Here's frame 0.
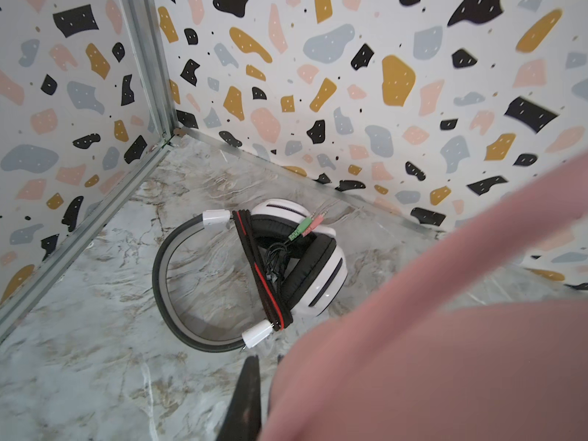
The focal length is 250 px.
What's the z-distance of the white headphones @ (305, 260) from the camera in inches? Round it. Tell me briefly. Roughly 11 inches from the viewpoint.
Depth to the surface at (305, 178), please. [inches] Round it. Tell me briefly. Around 20 inches.
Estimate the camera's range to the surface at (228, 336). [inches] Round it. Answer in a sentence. The surface at (228, 336) sits about 12 inches away.
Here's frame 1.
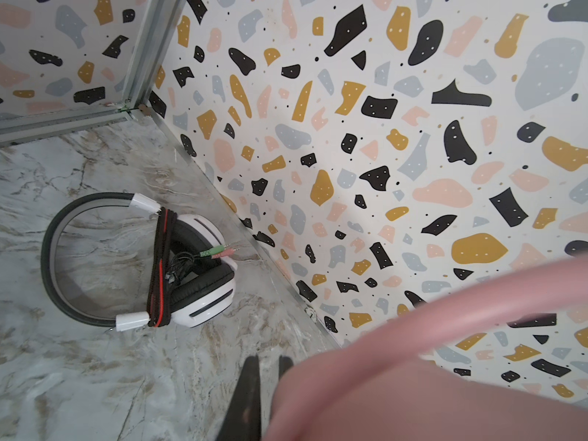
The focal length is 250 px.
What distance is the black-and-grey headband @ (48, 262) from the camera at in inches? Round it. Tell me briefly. Looks like 10 inches.
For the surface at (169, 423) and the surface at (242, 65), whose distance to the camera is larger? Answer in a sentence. That would be the surface at (242, 65).
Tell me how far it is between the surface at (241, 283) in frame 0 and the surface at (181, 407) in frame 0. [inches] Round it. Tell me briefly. approx 6 inches
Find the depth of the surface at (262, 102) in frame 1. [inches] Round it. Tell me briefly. About 17 inches.
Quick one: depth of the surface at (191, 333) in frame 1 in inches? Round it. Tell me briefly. About 14 inches from the camera.
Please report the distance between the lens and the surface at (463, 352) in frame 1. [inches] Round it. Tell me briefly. 19 inches or so.
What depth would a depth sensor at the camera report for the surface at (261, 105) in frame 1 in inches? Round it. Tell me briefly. 17 inches.
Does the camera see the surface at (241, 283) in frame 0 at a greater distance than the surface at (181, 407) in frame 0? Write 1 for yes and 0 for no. 1
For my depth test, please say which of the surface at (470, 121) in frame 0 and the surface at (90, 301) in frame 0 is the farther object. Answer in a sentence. The surface at (470, 121) in frame 0 is the farther one.
